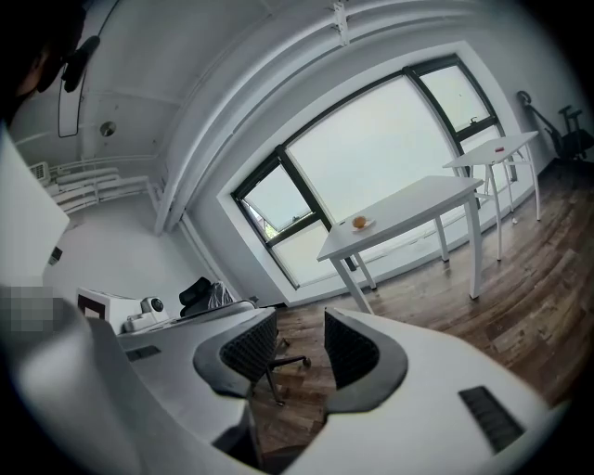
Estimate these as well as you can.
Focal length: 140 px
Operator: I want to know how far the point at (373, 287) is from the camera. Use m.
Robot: around 1.25m
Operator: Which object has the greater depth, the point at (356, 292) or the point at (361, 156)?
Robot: the point at (361, 156)
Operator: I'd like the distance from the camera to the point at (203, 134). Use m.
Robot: around 0.84m
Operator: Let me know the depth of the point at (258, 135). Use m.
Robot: around 1.13m
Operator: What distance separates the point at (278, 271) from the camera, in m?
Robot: around 1.88m
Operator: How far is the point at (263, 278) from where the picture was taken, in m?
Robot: around 1.77m
